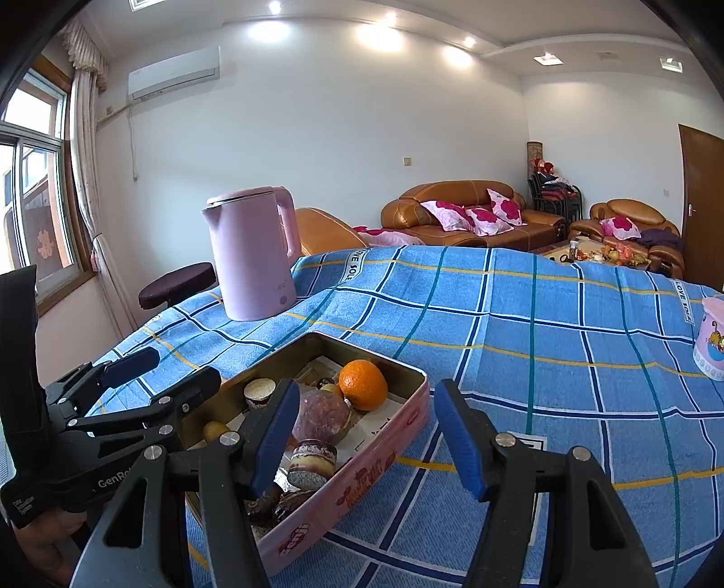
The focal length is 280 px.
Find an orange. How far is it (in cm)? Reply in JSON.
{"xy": [363, 384], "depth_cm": 22.4}
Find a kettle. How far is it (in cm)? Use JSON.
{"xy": [252, 260], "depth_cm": 41.3}
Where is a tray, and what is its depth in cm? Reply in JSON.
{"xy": [330, 503], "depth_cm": 13.9}
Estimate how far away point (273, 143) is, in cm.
191.0
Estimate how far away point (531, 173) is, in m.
3.148
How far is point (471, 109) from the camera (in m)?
2.604
